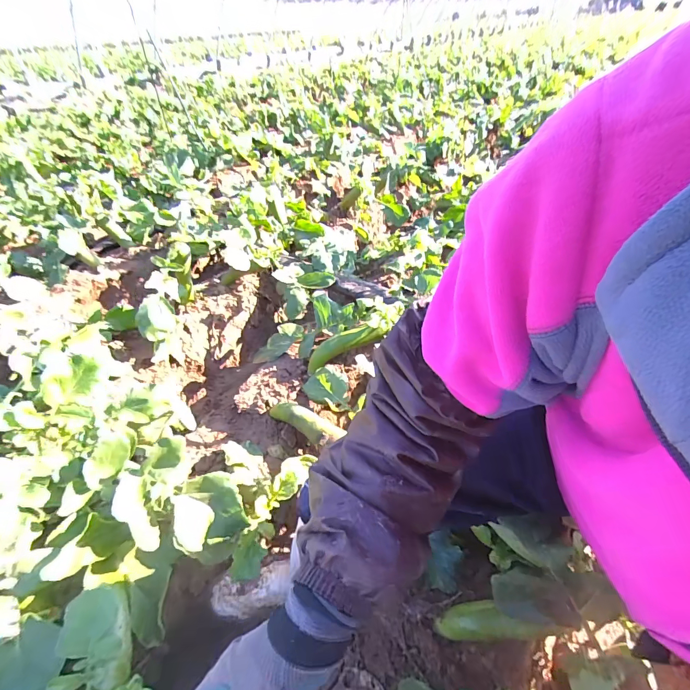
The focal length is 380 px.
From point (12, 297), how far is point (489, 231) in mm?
1438

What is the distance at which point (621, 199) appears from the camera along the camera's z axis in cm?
14.7

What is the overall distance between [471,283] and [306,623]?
25.7 cm

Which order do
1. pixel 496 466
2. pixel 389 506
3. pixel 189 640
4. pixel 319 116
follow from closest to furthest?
pixel 389 506 → pixel 496 466 → pixel 189 640 → pixel 319 116

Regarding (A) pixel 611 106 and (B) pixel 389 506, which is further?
(B) pixel 389 506

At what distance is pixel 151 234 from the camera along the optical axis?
56.39 inches

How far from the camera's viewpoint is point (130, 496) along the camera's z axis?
577 millimetres

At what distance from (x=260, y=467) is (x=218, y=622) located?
24.4 centimetres

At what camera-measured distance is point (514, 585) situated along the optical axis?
501 mm

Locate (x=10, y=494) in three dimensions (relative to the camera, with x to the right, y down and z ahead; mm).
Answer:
(-451, 202, 513)

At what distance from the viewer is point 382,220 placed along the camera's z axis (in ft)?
5.067

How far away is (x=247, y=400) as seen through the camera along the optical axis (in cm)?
85.8

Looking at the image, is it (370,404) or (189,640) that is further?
(189,640)

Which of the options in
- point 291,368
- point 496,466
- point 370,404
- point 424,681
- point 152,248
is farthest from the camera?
point 152,248

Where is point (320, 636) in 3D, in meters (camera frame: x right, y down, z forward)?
(-0.017, 0.201, 0.262)

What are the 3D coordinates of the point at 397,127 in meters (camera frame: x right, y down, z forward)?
(0.306, -1.269, 2.219)

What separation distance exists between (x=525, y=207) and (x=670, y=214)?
62 mm

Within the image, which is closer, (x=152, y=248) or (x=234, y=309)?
(x=234, y=309)

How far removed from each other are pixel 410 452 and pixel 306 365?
2.051 feet

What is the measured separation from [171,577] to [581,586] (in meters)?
0.577

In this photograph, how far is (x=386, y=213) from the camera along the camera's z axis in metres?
1.520

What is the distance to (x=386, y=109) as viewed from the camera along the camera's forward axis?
2.239 meters

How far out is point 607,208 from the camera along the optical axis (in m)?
0.150
